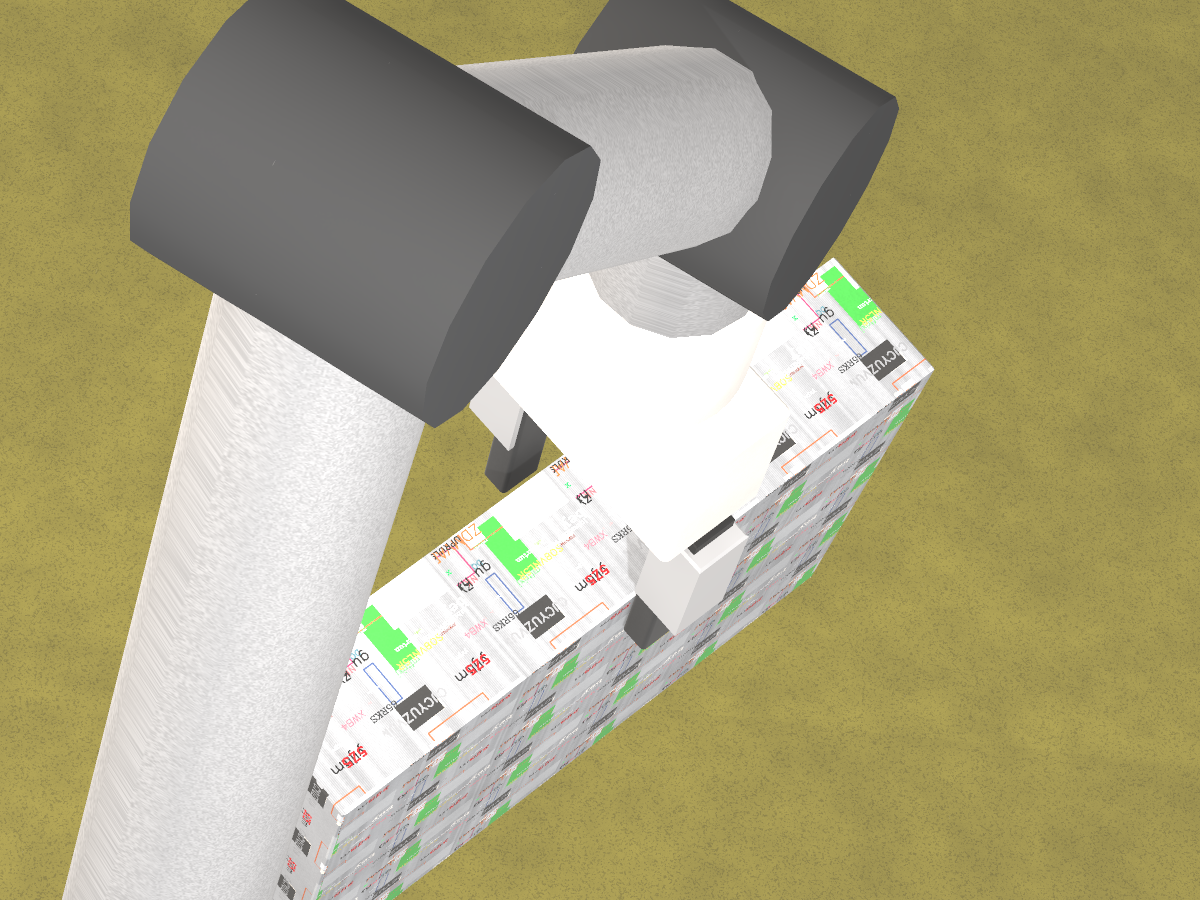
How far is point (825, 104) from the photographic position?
3.544ft

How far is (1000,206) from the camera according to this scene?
331.0 centimetres

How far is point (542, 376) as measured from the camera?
4.108 feet

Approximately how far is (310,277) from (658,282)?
0.294 m

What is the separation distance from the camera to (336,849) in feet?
4.348

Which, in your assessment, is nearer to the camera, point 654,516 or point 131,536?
point 654,516

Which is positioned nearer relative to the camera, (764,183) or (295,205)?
(295,205)

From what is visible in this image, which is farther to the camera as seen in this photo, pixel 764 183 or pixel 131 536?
pixel 131 536

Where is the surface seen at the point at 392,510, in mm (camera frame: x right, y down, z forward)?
(-51, 15, 947)

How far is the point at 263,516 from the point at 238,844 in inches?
5.37

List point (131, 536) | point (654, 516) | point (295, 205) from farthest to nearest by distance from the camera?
point (131, 536) > point (654, 516) > point (295, 205)

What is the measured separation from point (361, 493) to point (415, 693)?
1.288ft

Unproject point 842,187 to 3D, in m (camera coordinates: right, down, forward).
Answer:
(0.069, -0.075, 1.102)

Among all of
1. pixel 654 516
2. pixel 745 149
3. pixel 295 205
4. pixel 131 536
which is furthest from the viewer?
pixel 131 536

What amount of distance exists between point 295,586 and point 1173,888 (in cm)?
202.5

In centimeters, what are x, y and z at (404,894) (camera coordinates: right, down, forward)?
(-13.8, 31.4, 272.1)

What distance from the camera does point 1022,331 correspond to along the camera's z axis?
126.77 inches

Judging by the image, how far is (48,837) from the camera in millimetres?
2684

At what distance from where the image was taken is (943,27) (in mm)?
3441

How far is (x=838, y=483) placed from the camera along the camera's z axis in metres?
1.443

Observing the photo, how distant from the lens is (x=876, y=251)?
3.241m

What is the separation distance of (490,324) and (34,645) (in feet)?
6.410

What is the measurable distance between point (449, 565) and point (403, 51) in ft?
1.569
